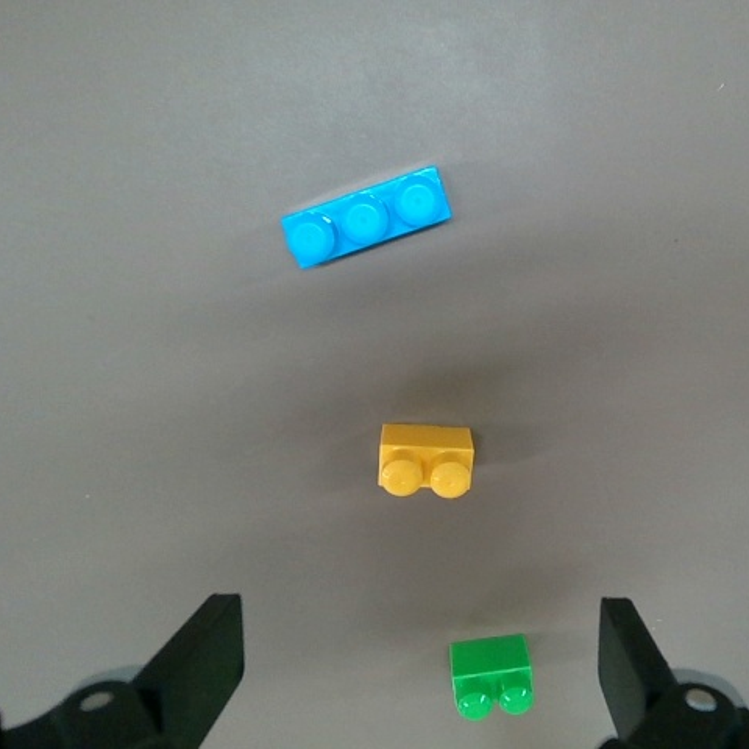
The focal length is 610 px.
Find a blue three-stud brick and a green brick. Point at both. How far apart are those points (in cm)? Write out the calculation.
Blue three-stud brick: at (367, 222), depth: about 33.4 cm
Green brick: at (490, 676), depth: about 46.4 cm
Gap in the image plane: about 32.4 cm
Depth gap = 46.4 - 33.4 = 13.0 cm
Straight-line distance = sqrt(gap in the image plane^2 + depth gap^2) = sqrt(32.4^2 + 13.0^2) = 34.9 cm
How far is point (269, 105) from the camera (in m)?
0.358
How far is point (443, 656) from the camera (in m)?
0.505
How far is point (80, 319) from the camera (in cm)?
38.9
